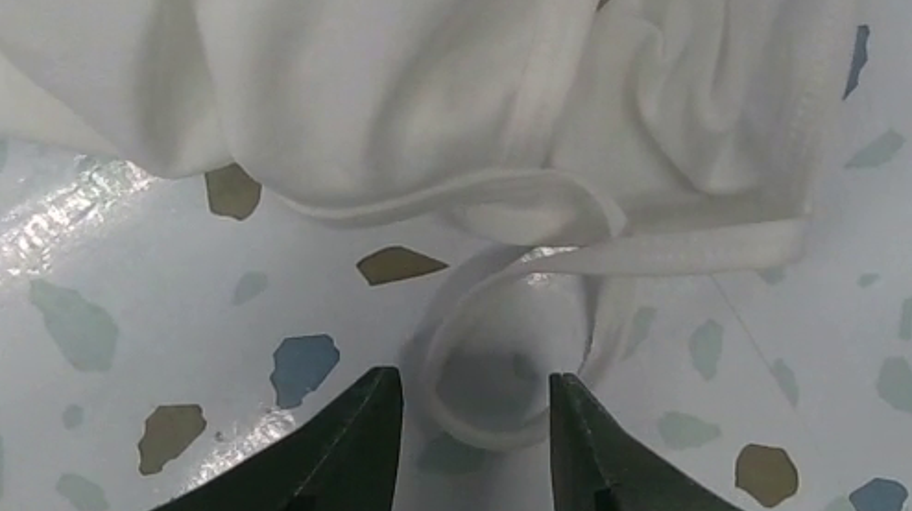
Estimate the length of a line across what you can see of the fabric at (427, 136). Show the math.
Actual size: about 15.0 cm
Edge pixels: (26, 136), (820, 136)
Size in pixels = 820 - 26 = 794 px
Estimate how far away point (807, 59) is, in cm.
13.7
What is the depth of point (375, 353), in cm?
15.7
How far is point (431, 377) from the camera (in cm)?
16.0
